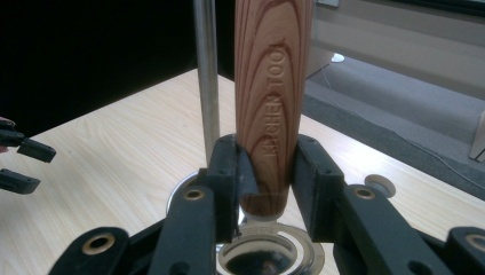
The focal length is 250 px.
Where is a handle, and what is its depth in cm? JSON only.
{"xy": [273, 85], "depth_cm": 8.2}
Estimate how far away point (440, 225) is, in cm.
36.7
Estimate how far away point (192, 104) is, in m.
0.578
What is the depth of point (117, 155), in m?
0.453
